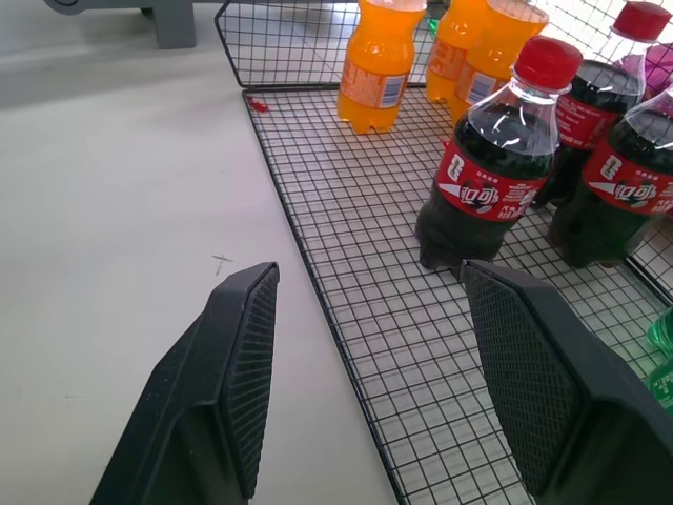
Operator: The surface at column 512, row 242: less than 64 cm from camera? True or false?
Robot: True.
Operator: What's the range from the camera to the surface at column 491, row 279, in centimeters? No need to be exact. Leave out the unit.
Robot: 9
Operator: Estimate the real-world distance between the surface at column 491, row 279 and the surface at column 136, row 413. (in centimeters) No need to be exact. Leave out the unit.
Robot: 7
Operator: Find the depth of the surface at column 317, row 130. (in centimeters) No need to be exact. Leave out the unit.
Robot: 40
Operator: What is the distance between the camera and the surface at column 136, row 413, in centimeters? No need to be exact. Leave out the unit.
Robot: 6
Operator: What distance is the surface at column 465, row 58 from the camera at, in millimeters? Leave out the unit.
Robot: 402
